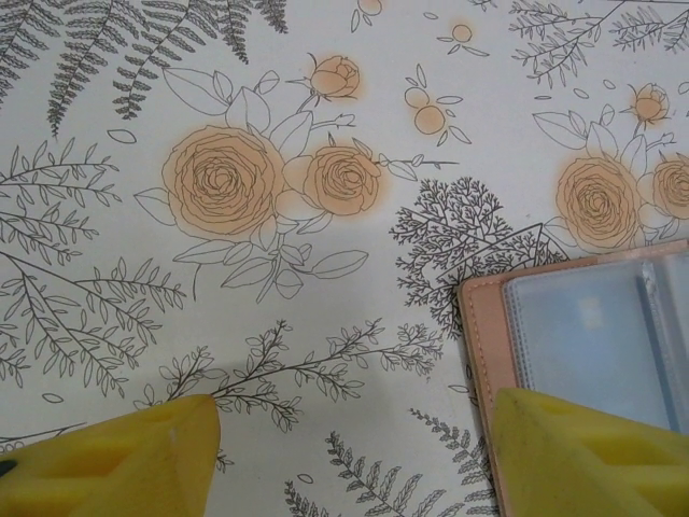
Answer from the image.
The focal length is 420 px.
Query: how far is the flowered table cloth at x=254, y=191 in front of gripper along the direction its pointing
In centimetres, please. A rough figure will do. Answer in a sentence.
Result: Counting only the direction the gripper points, the flowered table cloth at x=254, y=191 is ahead of the jaw tips by 7 centimetres.
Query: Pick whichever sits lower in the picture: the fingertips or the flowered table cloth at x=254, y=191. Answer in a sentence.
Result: In the picture, the fingertips appear lower than the flowered table cloth at x=254, y=191.
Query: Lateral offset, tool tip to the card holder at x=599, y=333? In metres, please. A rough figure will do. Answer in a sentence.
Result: The horizontal offset in the image from the tool tip to the card holder at x=599, y=333 is 0.09 metres right.
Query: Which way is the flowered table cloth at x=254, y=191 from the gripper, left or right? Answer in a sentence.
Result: The flowered table cloth at x=254, y=191 is positioned to the gripper's left.
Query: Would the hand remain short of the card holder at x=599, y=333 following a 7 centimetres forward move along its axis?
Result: no
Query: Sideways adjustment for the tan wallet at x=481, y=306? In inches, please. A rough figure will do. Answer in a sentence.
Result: The side offset from the fingertips to the tan wallet at x=481, y=306 works out to 2 inches right.
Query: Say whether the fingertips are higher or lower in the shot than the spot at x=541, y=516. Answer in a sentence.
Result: In the shot, the fingertips appear higher than the spot at x=541, y=516.
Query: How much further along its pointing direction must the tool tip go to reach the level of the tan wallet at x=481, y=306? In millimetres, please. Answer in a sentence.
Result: Along where the gripper points, the separation between its tips and the tan wallet at x=481, y=306 is 55 millimetres.
